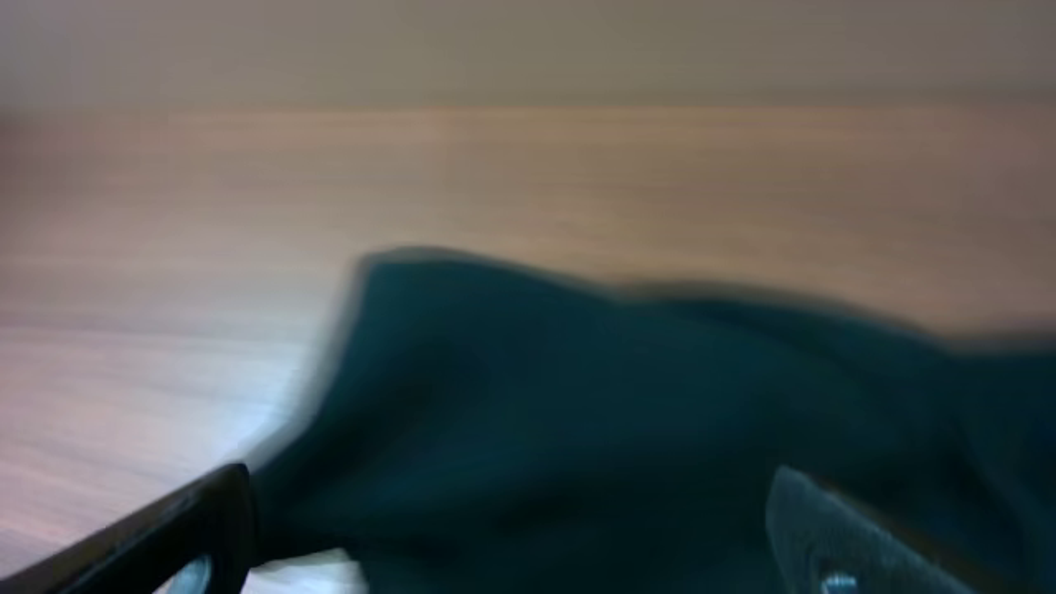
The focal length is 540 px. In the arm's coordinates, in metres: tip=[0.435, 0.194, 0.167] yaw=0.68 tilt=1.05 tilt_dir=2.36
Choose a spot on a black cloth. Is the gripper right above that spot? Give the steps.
Black cloth: pixel (548, 439)
Spot straight below the gripper: below the image
Gap right in the image ≈ -0.020 m
Gap up in the image ≈ 0.074 m
Image right, in the arm's axes = (cos(yaw), sin(yaw)) = (cos(0.68), sin(0.68)) = (0.778, 0.629)
Image up, in the arm's axes = (-sin(yaw), cos(yaw)) = (-0.629, 0.778)
Move = gap right × image right + gap up × image up = -0.020 × (0.778, 0.629) + 0.074 × (-0.629, 0.778) = (-0.062, 0.045) m
Target = tip + move = (0.435, 0.194) + (-0.062, 0.045) = (0.373, 0.239) m
Length of the move = √((-0.062)² + 0.045²) = 0.077 m
Lined up (within 0.02 m)? 0.077 ≥ 0.02, so no
